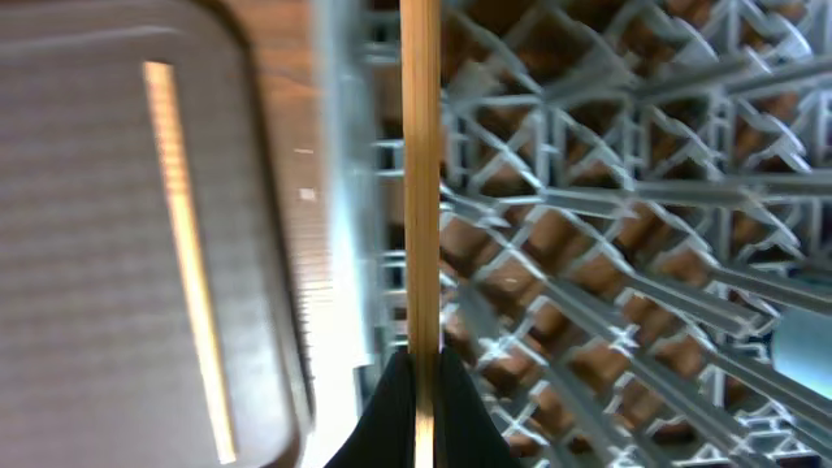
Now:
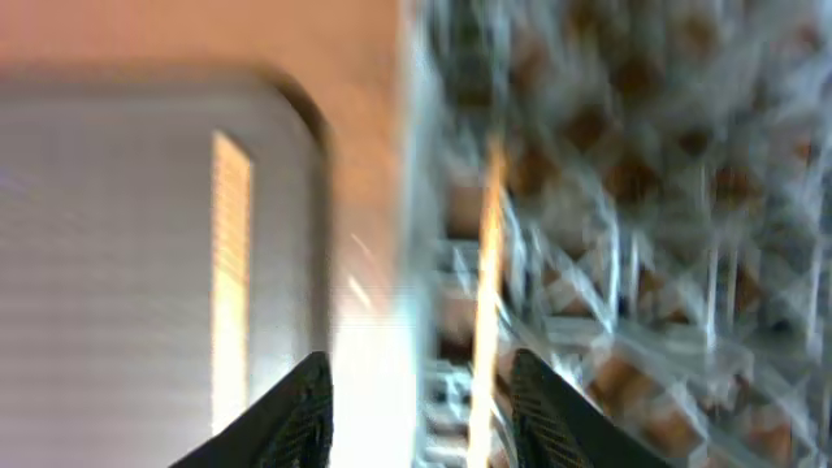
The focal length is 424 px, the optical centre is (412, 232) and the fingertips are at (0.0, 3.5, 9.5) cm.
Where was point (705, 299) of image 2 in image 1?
[622, 162]
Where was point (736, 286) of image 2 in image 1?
[650, 143]
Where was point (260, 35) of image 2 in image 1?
out of view
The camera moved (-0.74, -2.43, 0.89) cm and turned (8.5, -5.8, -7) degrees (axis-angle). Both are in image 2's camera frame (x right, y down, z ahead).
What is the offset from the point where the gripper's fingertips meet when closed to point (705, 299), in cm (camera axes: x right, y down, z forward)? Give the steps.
In image 1: (622, 162)
Lens distortion: small
Corrected for the turn = (622, 162) rotated by (-8.5, 5.8, 7) degrees = (680, 253)
Parallax in y = 253 - 299 = -46 px
Pixels from centre = 253 - 232 = 21 px
Depth = (focal length * move down - pixels from centre * move ahead) / parallax = (424 * (-2.43) - 21 * 0.89) / (-46) = (-1030.32 - 18.69) / (-46) = -1049.01 / (-46) = 22.8 cm
Right of the camera ~ 16.0 cm
Down from the camera ~ 3.7 cm
From the fingertips = (right, down, depth) - fingertips = (16.0, 3.7, 22.8) - (0.0, 3.5, 9.5) = (16.0, 0.2, 13.3) cm
Between the fingers? no
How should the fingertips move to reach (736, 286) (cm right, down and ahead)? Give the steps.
In image 1: (650, 143)
Lens distortion: small
Corrected for the turn = (650, 143) rotated by (-8.5, 5.8, 7) degrees = (712, 237)
Parallax in y = 237 - 286 = -49 px
Pixels from centre = 237 - 232 = 5 px
Depth = (focal length * move down - pixels from centre * move ahead) / parallax = (424 * (-2.43) - 5 * 0.89) / (-49) = (-1030.32 - 4.45) / (-49) = -1034.77 / (-49) = 21.1 cm
Right of the camera ~ 16.4 cm
Down from the camera ~ 2.7 cm
From the fingertips = (right, down, depth) - fingertips = (16.4, 2.7, 21.1) - (0.0, 3.5, 9.5) = (16.4, -0.8, 11.6) cm
Between the fingers? no
